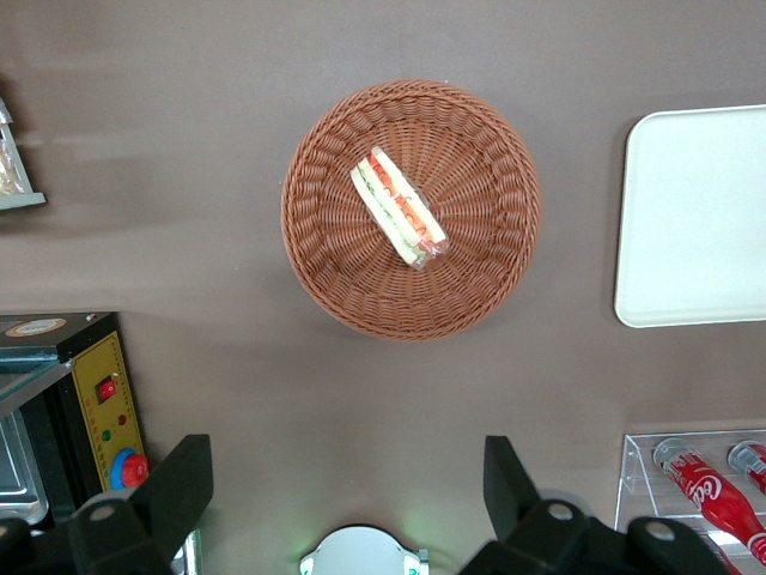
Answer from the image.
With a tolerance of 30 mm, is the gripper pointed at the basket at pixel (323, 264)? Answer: nope
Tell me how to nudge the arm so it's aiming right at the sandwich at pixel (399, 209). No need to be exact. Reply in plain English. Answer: Jog 27 mm right and 86 mm up.
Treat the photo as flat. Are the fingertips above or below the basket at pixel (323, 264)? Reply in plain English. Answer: In the photo, the fingertips are below the basket at pixel (323, 264).
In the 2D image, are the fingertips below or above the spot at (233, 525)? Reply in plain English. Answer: The fingertips appear above the spot at (233, 525) in the 2D image.
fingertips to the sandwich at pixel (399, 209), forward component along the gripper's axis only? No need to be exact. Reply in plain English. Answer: Something like 337 mm.
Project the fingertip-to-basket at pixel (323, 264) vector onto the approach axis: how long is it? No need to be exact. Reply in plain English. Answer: About 416 mm along the axis.
